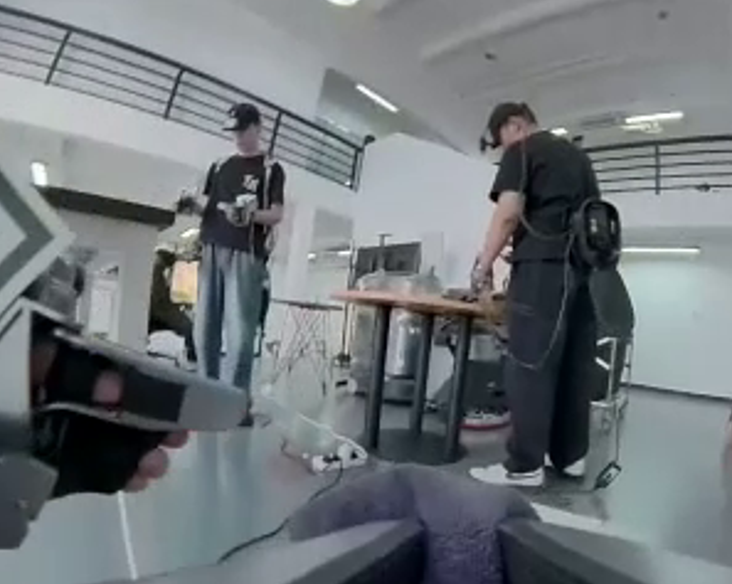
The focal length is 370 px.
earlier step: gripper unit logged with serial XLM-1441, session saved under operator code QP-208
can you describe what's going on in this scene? two people are standing in a bright indoor space with white walls and black railings up above. one is working at a wooden-topped table while the other stands further back holding something in their hands. part of a gripper and a gloved hand show up close on the left.
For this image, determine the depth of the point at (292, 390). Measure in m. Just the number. 3.02
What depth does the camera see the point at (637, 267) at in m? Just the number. 4.63
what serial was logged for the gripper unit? the gripper unit's serial was logged as XLM-1441.
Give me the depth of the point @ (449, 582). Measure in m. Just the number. 0.09
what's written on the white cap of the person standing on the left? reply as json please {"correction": "the person on the left is wearing a black cap, not a white one", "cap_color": "black"}
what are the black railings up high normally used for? keeping people from falling off
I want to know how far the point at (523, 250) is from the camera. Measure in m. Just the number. 1.36
